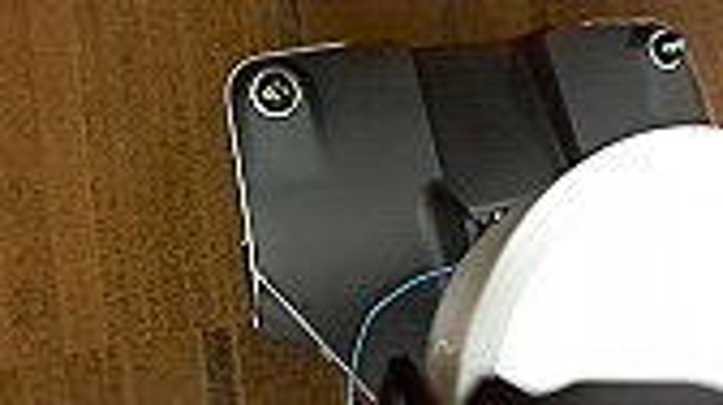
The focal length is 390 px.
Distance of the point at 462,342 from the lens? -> Looks like 16.3 centimeters.
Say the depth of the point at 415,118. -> About 46.9 centimeters.
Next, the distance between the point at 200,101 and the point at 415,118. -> Best guess: 42.5 centimeters.
